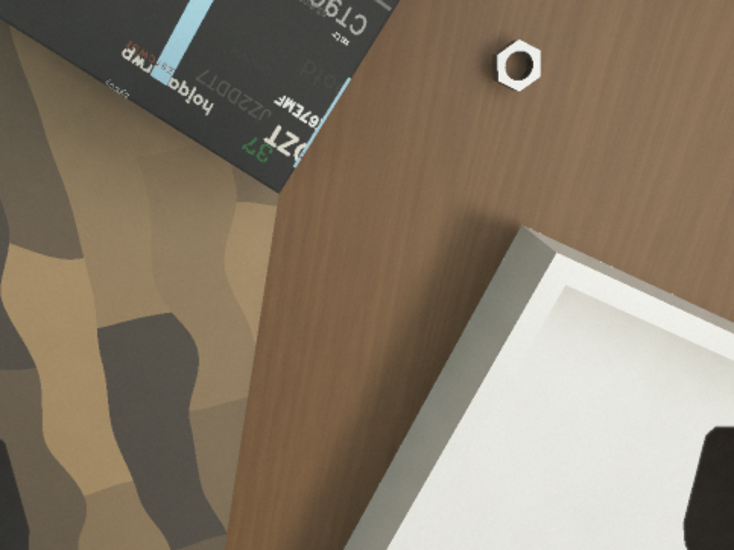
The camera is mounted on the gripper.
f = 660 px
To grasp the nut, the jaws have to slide right.
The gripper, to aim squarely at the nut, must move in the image up.
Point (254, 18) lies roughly 12.2 cm from the fingertips.
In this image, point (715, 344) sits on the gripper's right.
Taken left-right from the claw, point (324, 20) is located 0.7 cm left.
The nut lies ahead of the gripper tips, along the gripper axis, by 14.5 cm.
